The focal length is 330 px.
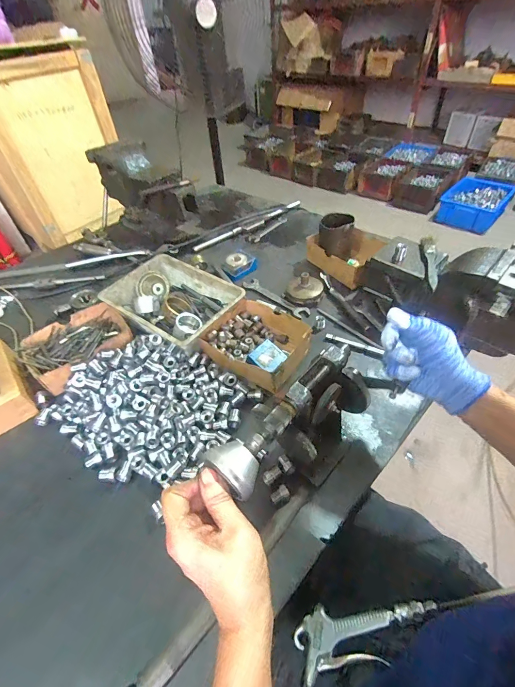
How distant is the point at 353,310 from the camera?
667 mm

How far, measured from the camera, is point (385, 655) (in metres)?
0.382

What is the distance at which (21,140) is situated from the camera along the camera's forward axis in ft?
5.242

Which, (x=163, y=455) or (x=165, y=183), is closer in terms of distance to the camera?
(x=163, y=455)

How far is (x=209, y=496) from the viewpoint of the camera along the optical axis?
0.265 meters

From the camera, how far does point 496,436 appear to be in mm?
373

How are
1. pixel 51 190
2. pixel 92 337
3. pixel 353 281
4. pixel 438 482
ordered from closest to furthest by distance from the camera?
pixel 92 337, pixel 353 281, pixel 438 482, pixel 51 190

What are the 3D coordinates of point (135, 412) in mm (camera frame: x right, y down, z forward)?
(-187, 105, 501)

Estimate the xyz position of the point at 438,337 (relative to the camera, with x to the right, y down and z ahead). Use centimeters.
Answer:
(19.7, -0.7, 35.6)

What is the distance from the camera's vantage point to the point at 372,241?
0.770 metres

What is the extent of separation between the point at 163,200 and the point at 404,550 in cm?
96.0

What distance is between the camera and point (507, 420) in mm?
359

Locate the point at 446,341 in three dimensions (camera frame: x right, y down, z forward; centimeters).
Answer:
(20.6, -0.2, 35.8)

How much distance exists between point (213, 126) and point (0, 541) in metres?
1.551

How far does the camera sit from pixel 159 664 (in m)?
0.317

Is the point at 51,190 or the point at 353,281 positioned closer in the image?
the point at 353,281

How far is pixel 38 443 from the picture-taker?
0.523 m

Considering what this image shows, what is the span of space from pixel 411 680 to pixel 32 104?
2284 mm

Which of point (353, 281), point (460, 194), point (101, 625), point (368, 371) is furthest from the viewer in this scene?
point (460, 194)

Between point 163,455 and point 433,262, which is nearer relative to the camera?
point 163,455

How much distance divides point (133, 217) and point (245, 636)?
1.000 metres

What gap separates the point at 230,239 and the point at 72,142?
1.507m

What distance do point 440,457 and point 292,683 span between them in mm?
848
